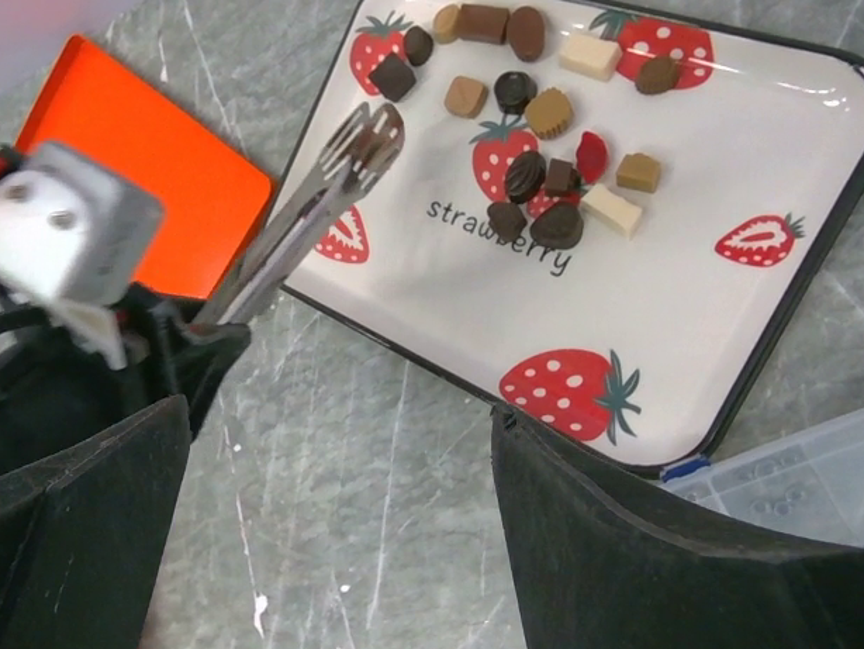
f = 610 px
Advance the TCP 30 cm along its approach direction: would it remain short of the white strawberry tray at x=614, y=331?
Nope
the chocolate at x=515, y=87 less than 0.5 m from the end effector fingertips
Yep
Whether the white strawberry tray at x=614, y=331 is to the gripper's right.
Yep
